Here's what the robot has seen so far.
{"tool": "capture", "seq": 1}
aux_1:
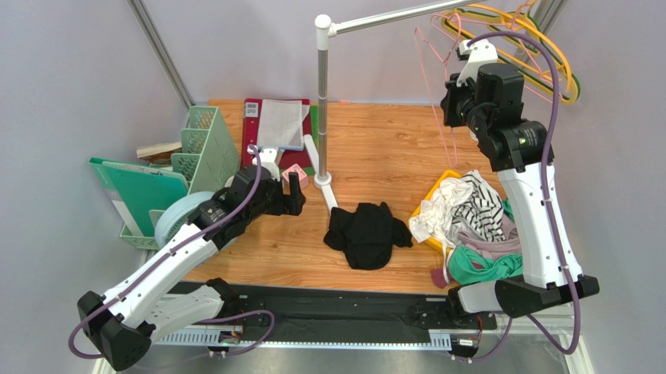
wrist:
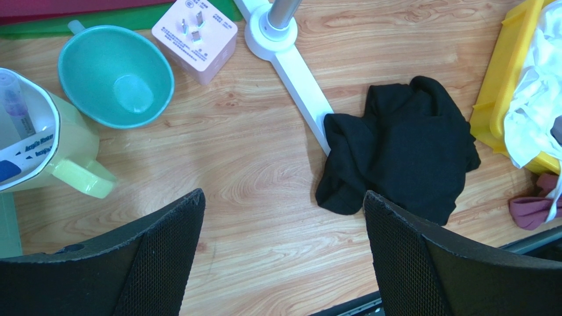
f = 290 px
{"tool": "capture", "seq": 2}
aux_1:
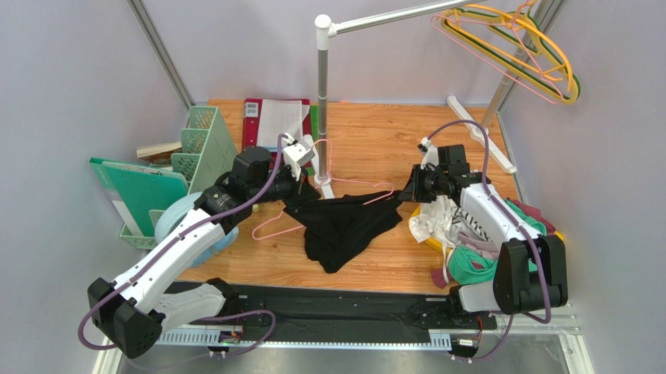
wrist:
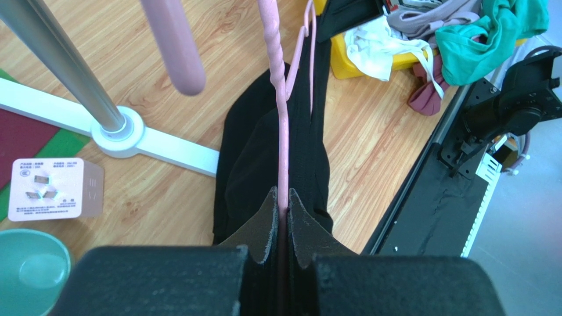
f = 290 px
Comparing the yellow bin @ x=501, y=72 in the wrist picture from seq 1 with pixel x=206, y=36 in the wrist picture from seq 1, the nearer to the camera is pixel x=206, y=36 in the wrist picture from seq 1.
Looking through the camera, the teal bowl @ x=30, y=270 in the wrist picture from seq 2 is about 11.8 in away.
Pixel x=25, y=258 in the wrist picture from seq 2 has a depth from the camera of 11.7 in.
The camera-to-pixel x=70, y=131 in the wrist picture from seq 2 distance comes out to 13.5 in.
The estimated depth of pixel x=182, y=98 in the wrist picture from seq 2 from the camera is 15.3 in.
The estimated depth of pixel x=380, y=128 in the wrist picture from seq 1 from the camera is 13.4 in.
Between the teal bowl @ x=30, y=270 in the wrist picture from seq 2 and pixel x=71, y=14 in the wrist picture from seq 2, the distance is 12.7 in.
